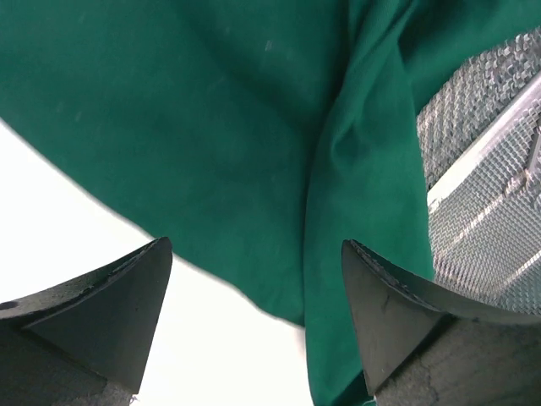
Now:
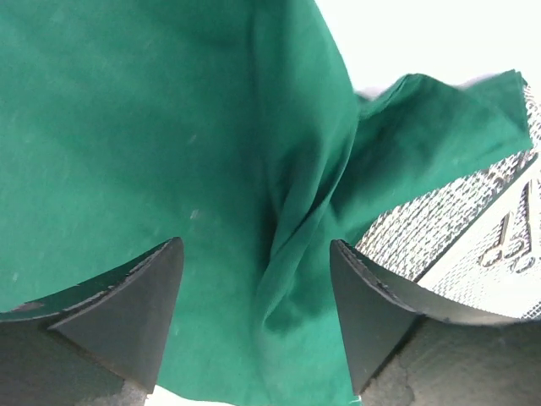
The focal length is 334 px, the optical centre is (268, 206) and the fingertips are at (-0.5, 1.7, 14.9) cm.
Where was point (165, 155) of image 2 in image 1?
out of view
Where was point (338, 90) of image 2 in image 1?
out of view
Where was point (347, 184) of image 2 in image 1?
[413, 35]
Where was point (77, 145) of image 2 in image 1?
out of view
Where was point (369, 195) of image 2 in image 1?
[434, 46]
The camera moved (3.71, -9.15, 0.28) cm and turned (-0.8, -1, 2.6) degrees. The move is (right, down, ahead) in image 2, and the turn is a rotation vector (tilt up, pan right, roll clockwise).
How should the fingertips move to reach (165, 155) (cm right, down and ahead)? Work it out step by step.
Match in image 1: out of view, so can't triangulate
Estimated depth ≈ 16.7 cm
Right of the camera = (x - centre x) · depth / focal length = (165 - 268) · 16.7 / 334 = -5.1 cm
Down from the camera = (y - centre y) · depth / focal length = (155 - 206) · 16.7 / 334 = -2.5 cm
From the fingertips = (right, down, depth) - fingertips = (-5.1, -2.5, 16.7) - (-0.5, 1.7, 14.9) = (-4.6, -4.2, 1.8) cm
Between the fingers? no
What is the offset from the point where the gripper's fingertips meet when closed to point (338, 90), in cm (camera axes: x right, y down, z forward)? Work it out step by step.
Match in image 1: out of view, so can't triangulate
Estimated depth ≈ 15.6 cm
Right of the camera = (x - centre x) · depth / focal length = (338 - 268) · 15.6 / 334 = 3.3 cm
Down from the camera = (y - centre y) · depth / focal length = (90 - 206) · 15.6 / 334 = -5.4 cm
From the fingertips = (right, down, depth) - fingertips = (3.3, -5.4, 15.6) - (-0.5, 1.7, 14.9) = (3.8, -7.1, 0.7) cm
Between the fingers? no
